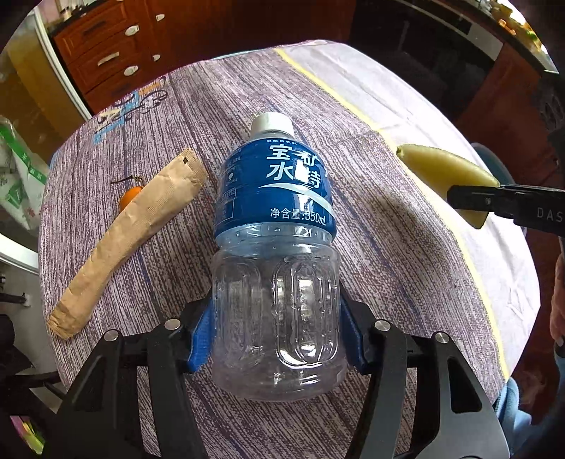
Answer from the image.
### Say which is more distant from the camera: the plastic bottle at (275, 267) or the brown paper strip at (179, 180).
brown paper strip

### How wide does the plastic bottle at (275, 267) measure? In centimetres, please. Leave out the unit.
5.8

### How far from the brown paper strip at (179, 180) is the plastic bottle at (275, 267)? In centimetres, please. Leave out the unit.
10.5

